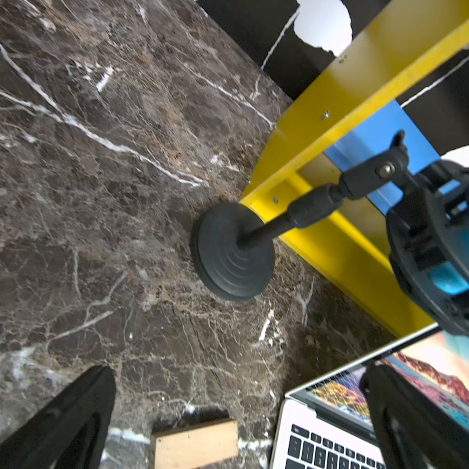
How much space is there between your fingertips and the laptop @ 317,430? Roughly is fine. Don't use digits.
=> Twenty-seven centimetres.
